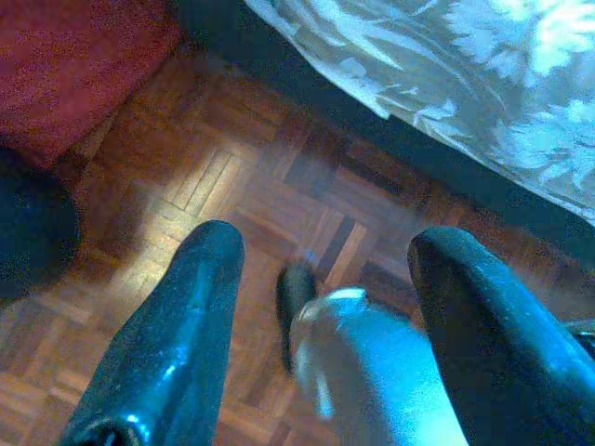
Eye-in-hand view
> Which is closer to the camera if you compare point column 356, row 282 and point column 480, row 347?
point column 480, row 347
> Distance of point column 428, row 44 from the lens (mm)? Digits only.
323
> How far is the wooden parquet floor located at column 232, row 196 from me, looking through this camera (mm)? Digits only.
653
